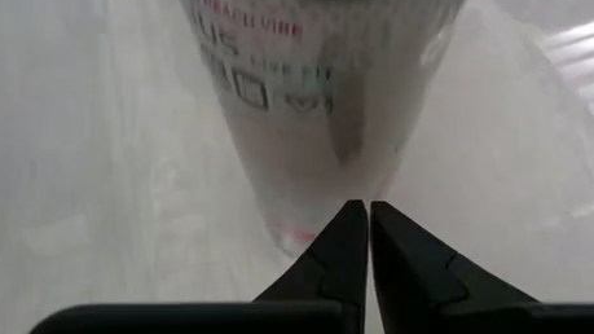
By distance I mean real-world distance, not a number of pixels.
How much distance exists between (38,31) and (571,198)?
332mm

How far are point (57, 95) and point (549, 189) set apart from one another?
11.12 inches

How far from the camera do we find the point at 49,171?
226mm

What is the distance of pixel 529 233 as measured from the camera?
21.2 centimetres

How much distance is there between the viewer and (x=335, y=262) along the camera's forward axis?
72 millimetres

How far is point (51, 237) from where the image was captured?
0.689 ft

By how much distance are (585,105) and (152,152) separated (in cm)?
25.6

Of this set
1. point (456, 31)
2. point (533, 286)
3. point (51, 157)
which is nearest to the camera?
point (533, 286)

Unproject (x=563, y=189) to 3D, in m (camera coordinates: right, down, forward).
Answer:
(0.148, 0.013, 0.221)

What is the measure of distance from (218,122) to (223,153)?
0.02 meters

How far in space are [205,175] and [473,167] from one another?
14.5 cm

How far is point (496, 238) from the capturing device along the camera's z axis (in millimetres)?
212

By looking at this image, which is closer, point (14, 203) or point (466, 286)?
point (466, 286)

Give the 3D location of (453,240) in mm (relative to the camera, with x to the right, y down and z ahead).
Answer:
(81, 38, 213)

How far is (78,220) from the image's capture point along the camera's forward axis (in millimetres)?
214

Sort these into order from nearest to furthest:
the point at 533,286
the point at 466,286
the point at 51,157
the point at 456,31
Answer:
the point at 466,286 < the point at 533,286 < the point at 51,157 < the point at 456,31

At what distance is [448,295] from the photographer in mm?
60

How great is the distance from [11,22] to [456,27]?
0.940 ft

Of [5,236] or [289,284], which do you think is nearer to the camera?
[289,284]

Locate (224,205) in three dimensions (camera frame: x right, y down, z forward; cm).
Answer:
(-3.6, 1.9, 21.5)

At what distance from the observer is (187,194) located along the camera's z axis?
21.8 centimetres

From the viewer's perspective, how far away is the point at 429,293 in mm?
61

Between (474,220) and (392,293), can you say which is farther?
(474,220)
